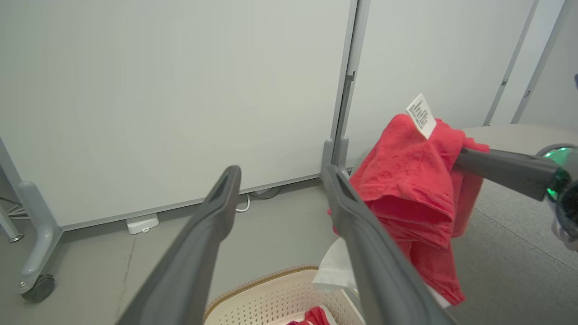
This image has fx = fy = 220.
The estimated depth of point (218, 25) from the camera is 0.582 m.
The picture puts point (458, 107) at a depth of 1.142 m.
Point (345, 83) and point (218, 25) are 0.481 m apart.
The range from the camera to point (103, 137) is 0.582 m.
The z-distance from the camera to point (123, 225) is 0.754 m.
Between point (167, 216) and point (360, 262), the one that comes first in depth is point (360, 262).
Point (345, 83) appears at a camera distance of 0.833 m.
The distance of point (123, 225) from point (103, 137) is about 0.350 m.
